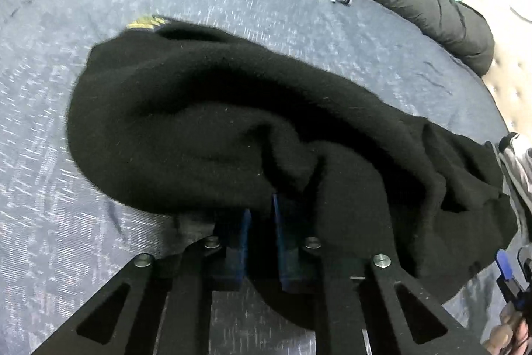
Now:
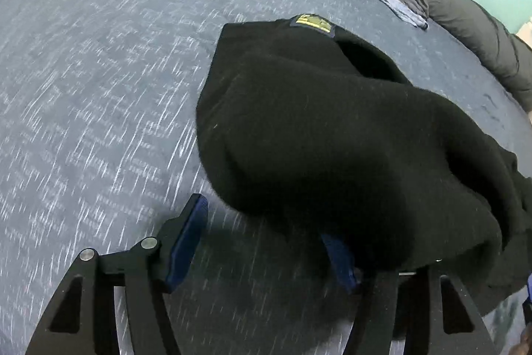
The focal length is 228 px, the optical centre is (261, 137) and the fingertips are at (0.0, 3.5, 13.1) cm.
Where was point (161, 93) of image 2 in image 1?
[37, 122]
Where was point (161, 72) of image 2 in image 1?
[39, 103]
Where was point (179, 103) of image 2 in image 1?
[46, 129]
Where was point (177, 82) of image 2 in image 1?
[47, 110]
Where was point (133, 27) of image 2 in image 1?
[27, 63]
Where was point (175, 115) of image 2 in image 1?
[43, 140]
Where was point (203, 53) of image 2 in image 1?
[71, 78]
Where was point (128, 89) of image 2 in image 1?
[16, 123]
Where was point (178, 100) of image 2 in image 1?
[47, 126]
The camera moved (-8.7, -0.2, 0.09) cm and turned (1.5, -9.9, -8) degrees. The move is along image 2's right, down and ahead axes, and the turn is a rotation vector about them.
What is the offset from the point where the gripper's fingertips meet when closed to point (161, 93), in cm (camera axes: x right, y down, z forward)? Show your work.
In image 1: (37, 122)
Lens distortion: too large to triangulate
Depth ~ 14.4 cm
Right of the camera ~ -6.8 cm
Down from the camera ~ -3.0 cm
Offset = (right, down, depth) - fingertips = (-6.8, -3.0, 14.4) - (0.0, 3.5, 13.1) = (-6.8, -6.5, 1.3) cm
Between the fingers? no
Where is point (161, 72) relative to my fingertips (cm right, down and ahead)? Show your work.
In image 1: (39, 103)
Lens distortion: too large to triangulate
Depth ~ 15.2 cm
Right of the camera ~ -7.4 cm
Down from the camera ~ -4.8 cm
Offset = (right, down, depth) - fingertips = (-7.4, -4.8, 15.2) - (0.0, 3.5, 13.1) = (-7.4, -8.3, 2.1) cm
Between the fingers? no
